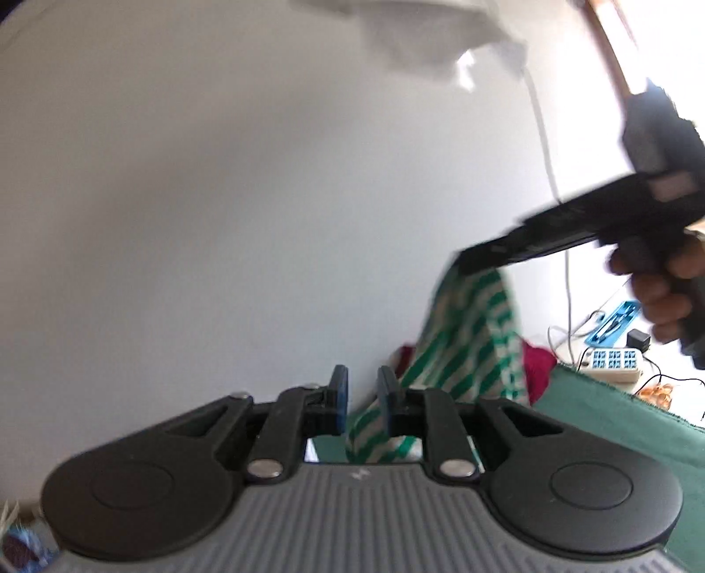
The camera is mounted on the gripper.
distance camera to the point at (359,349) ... 26.2 in
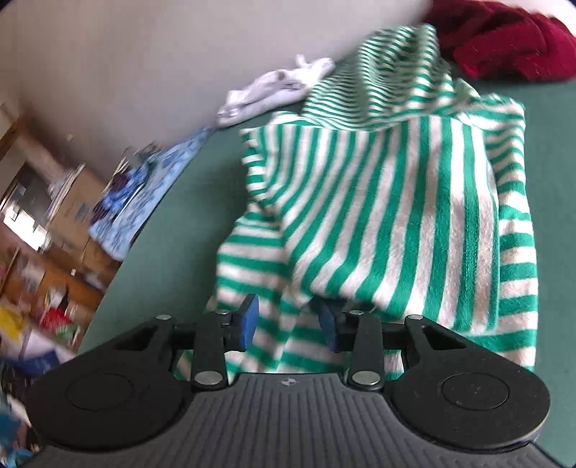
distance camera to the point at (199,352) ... 2.6 in
